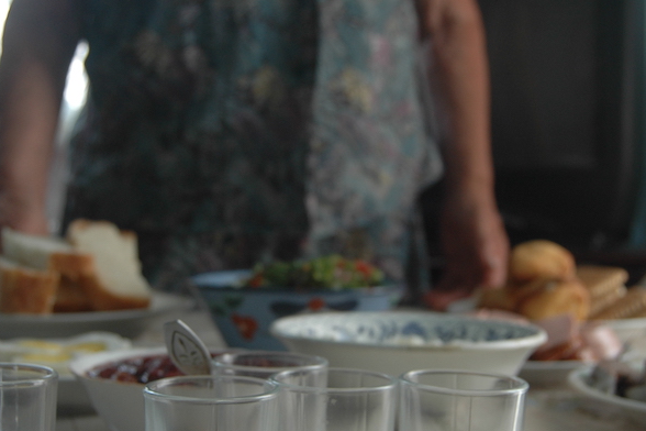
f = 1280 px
How much length does the bowl of salad at (x=289, y=295) have in centimeters? 14.4
Okay, and how long is the white ceramic bowl at (x=411, y=340) in centimeters? 16.5
